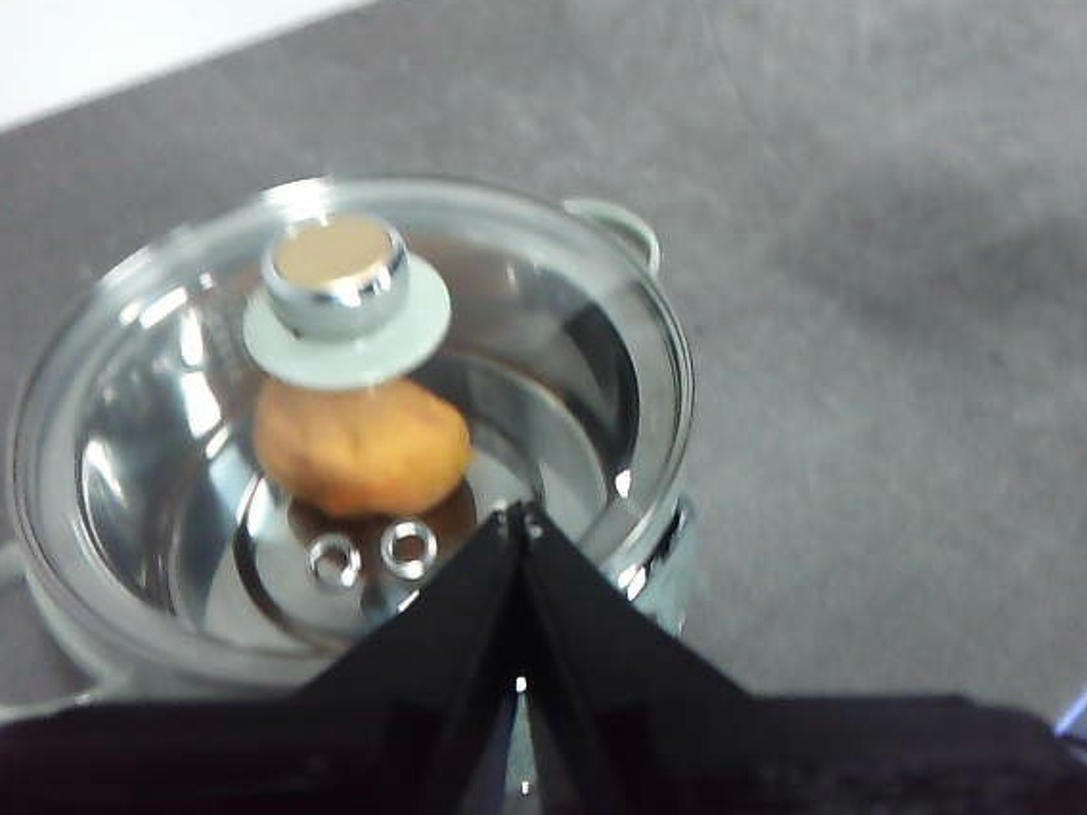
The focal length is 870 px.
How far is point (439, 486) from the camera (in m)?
0.35
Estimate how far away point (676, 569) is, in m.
0.30
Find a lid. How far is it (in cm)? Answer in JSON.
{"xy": [335, 312], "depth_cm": 26.6}
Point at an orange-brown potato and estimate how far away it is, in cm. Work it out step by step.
Location: (385, 450)
Edge pixels: (255, 448), (469, 448)
Size in pixels = 469 - 255 = 214 px
True size ≈ 8.5 cm
Distance from the camera = focal length · true size / size in pixels = 870 · 8.5 / 214 = 34.6 cm
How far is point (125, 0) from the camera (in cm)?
68.9
